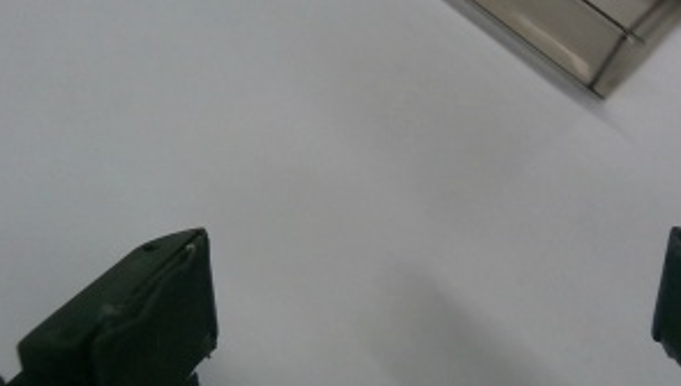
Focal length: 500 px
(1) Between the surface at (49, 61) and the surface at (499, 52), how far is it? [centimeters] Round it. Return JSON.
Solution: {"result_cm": 16}
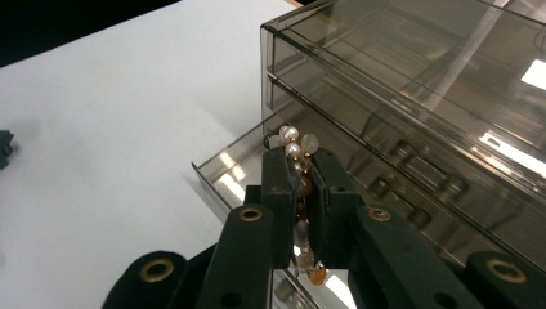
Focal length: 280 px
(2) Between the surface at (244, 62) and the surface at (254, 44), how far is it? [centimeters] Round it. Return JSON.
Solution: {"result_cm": 3}
